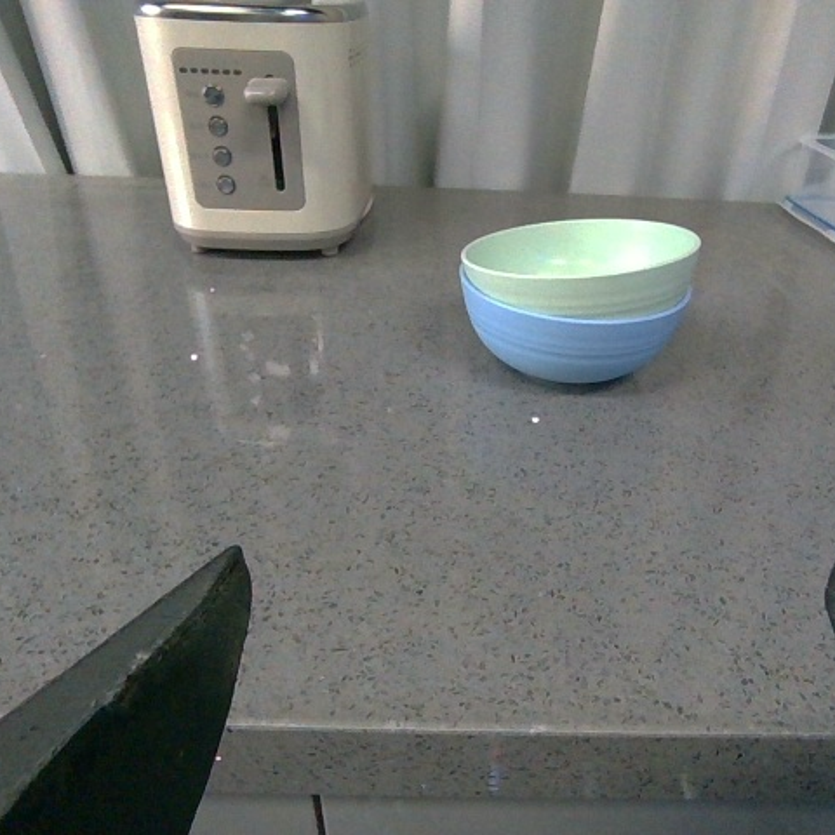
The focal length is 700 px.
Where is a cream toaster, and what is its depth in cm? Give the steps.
Pixel: (256, 86)
Opposite edges: (156, 129), (366, 125)
Apparent size = sqrt((366 - 156)^2 + (129 - 125)^2) = 210 px
Physical size ≈ 15.8 cm
Distance from the camera = focal length * physical size / apparent size = 700 * 15.8 / 210 = 52.7 cm
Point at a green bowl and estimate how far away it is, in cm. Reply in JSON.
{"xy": [604, 253], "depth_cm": 44.8}
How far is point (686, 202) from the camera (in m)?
0.78
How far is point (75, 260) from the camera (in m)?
0.56
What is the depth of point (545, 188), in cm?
80.6
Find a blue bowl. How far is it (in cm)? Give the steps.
Pixel: (559, 348)
Opposite edges: (473, 323), (669, 339)
Apparent size = sqrt((669 - 473)^2 + (339 - 323)^2) = 197 px
Physical size ≈ 10.9 cm
Distance from the camera = focal length * physical size / apparent size = 700 * 10.9 / 197 = 38.7 cm
